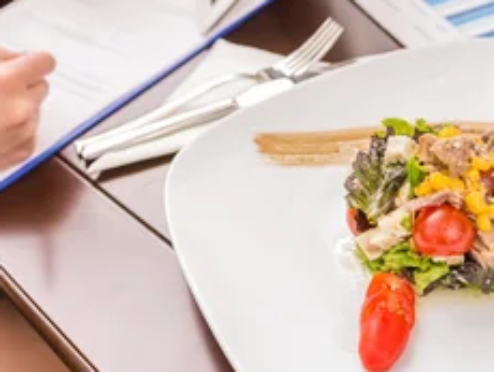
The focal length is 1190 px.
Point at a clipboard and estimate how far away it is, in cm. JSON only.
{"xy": [74, 76], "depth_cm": 77.9}
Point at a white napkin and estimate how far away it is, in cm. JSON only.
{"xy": [200, 76], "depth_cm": 75.0}
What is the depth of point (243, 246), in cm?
61.1
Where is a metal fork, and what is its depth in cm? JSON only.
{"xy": [258, 76], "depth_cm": 72.1}
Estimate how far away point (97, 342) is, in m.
0.592
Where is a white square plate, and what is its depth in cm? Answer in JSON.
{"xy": [467, 338], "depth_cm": 55.0}
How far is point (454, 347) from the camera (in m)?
0.548
